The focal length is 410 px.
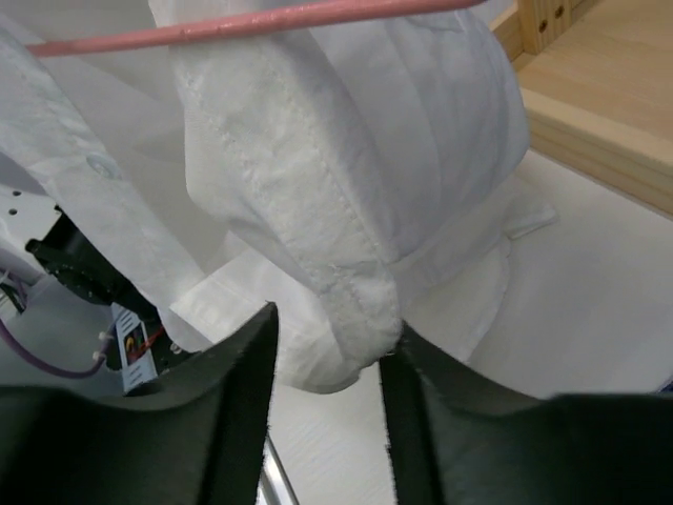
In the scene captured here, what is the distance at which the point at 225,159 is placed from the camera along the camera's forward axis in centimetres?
11.2

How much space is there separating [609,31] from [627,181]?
0.653 feet

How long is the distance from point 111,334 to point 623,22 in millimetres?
657

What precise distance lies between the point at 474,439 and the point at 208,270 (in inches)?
7.89

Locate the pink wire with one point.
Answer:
[243,23]

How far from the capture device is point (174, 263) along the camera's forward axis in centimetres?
21.6

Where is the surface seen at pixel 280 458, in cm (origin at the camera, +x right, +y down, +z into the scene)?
(-4.4, 15.9, 32.3)

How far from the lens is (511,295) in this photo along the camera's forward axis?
306mm

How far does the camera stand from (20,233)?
0.37m

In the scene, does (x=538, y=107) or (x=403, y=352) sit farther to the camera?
(x=538, y=107)

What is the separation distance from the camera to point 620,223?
0.29m

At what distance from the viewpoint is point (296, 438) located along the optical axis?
0.33 meters

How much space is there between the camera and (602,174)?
1.015 ft

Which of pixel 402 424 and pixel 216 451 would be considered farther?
pixel 402 424

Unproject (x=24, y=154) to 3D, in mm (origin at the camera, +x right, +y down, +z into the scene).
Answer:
(-135, -44, 176)

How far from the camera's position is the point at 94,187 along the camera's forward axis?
19.3 cm

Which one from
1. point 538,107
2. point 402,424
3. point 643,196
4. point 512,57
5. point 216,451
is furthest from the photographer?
point 512,57

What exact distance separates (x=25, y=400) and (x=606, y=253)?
0.34 meters
